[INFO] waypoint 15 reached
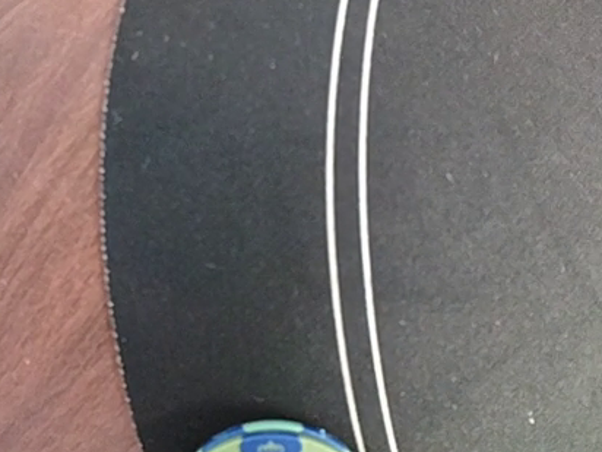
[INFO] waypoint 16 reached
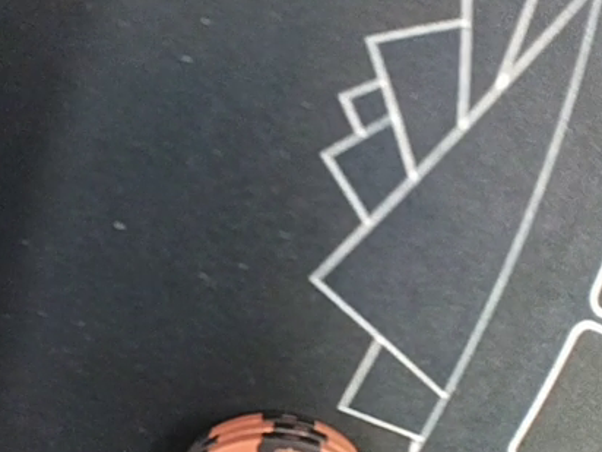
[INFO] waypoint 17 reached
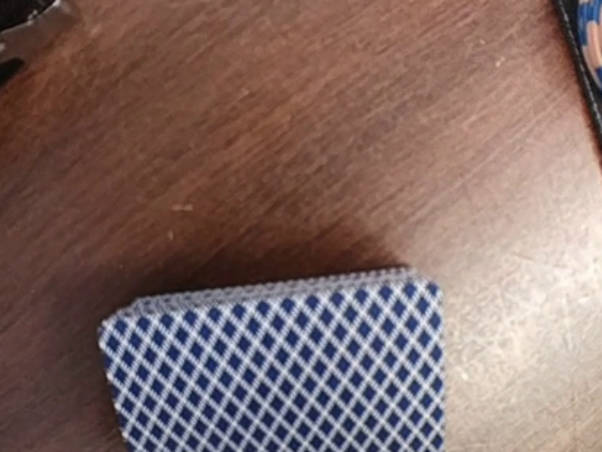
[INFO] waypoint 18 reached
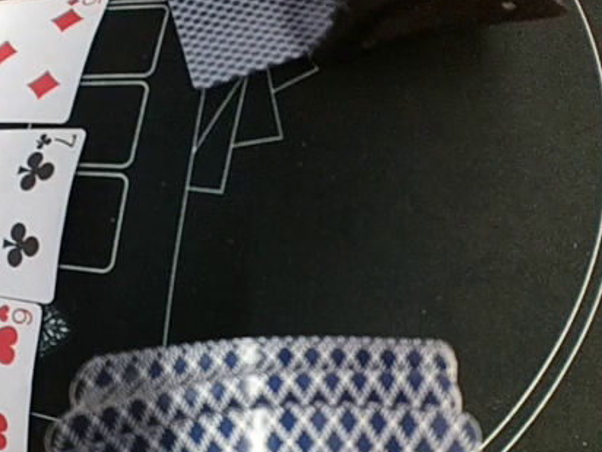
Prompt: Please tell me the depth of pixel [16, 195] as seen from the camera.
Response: 6.0 inches

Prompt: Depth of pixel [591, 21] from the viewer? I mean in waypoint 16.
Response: 3.1 inches

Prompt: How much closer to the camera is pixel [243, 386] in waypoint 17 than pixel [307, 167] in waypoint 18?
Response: 2.8 inches

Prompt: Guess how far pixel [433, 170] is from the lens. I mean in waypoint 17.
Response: 4.0 inches

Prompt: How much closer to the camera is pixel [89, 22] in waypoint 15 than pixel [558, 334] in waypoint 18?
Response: 1.7 inches

